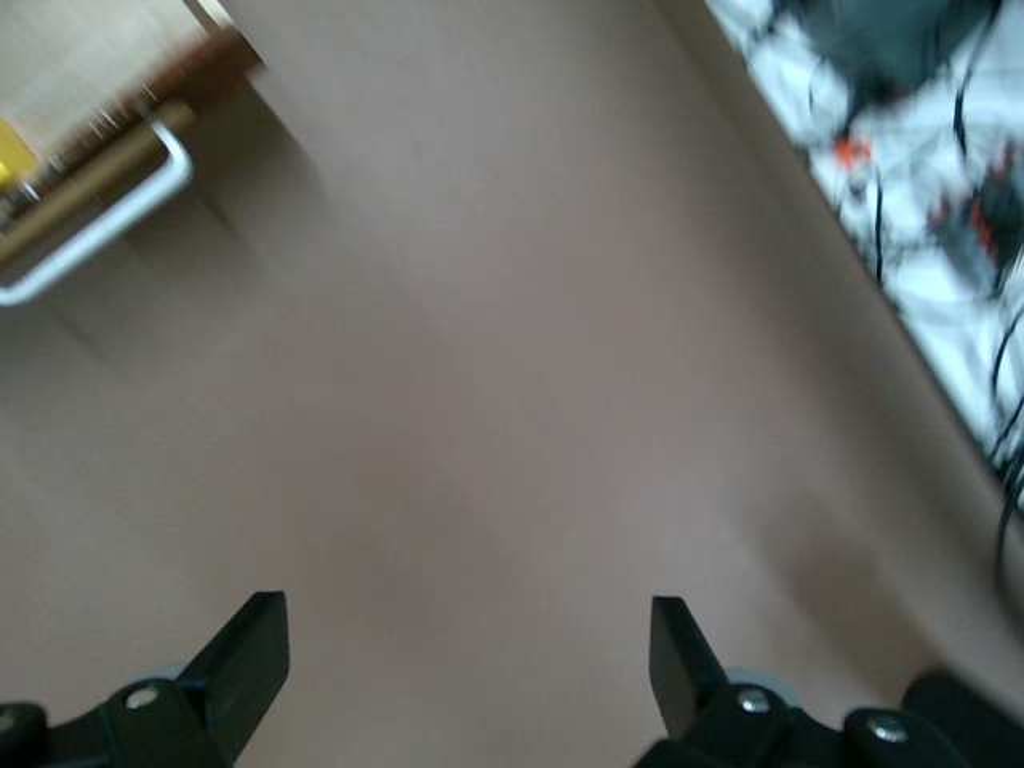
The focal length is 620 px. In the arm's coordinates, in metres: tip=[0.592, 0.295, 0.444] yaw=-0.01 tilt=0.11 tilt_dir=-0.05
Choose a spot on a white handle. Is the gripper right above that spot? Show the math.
White handle: pixel (165, 183)
Spot straight below the gripper: (450, 393)
Gap right in the picture ≈ -0.192 m
Gap up in the picture ≈ 0.171 m
Picture right, in the arm's axes = (cos(yaw), sin(yaw)) = (cos(-0.01), sin(-0.01)) = (1.000, -0.010)
Picture up, in the arm's axes = (-sin(yaw), cos(yaw)) = (0.010, 1.000)
Move = gap right × picture right + gap up × picture up = -0.192 × (1.000, -0.010) + 0.171 × (0.010, 1.000) = (-0.190, 0.173) m
Goal = tip + move = (0.592, 0.295) + (-0.190, 0.173) = (0.402, 0.468) m
Distance to move = √((-0.190)² + 0.173²) = 0.257 m
Lined up (within 0.02 m)? 0.257 ≥ 0.02, so no
